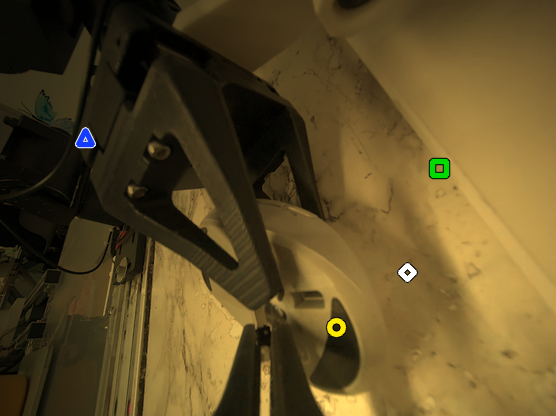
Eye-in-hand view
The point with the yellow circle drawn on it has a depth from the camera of 3.4 inches.
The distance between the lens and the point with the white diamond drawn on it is 4.3 inches.
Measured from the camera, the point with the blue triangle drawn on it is 3.7 inches away.
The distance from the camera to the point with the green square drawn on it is 4.4 inches.
